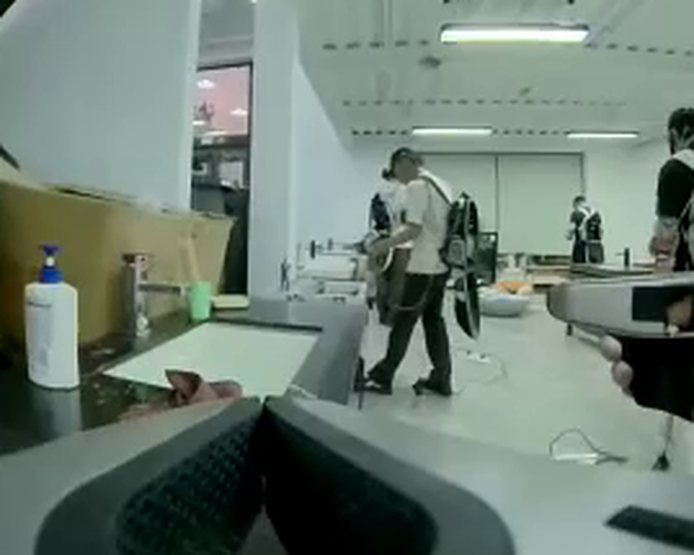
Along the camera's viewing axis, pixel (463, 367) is 320cm out.
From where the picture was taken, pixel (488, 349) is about 371cm away.
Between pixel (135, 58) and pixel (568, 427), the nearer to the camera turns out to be pixel (135, 58).
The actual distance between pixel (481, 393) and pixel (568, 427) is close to 64cm.
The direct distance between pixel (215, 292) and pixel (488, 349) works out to 308cm.
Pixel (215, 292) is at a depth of 126cm.
